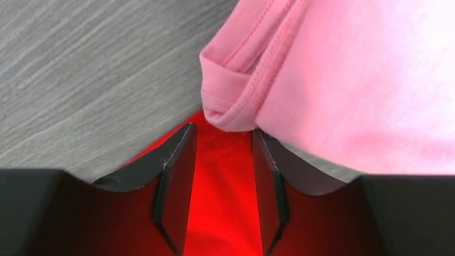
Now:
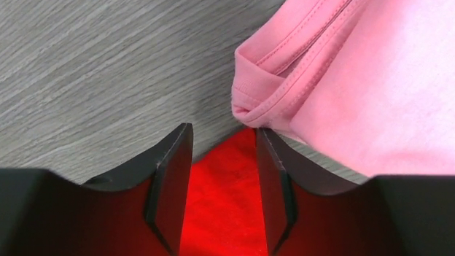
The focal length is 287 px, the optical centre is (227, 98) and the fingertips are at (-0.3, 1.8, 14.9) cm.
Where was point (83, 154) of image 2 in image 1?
[59, 139]
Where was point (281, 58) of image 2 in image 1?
[245, 55]
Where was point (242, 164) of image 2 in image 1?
[215, 135]
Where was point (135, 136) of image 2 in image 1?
[106, 118]
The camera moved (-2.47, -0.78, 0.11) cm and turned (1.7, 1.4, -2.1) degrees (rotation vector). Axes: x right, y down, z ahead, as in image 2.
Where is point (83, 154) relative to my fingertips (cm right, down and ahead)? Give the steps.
In image 1: (59, 139)
Lens distortion: small
Corrected for the turn = (59, 139) rotated by (-1.7, -1.4, 2.1) degrees = (47, 142)
Disparity in x = 47 − 83 = -36 px
Pixels from centre = 47 − 227 = -180 px
Depth = (focal length × move right − pixels from centre × move ahead) / disparity = (287 × (-2.47) − (-180) × 0.11) / (-36) = (-708.89 − (-19.8)) / (-36) = -689.09 / (-36) = 19.1 cm
Right of the camera = (x − centre x) × depth / focal length = (83 − 227) × 19.1 / 287 = -9.6 cm
Down from the camera = (y − centre y) × depth / focal length = (154 − 98) × 19.1 / 287 = 3.7 cm
Offset = (right, down, depth) − fingertips = (-9.6, 3.7, 19.1) − (-0.3, 1.8, 14.9) = (-9.3, 1.9, 4.2) cm
If I closed now, would that point be between the fingertips? no
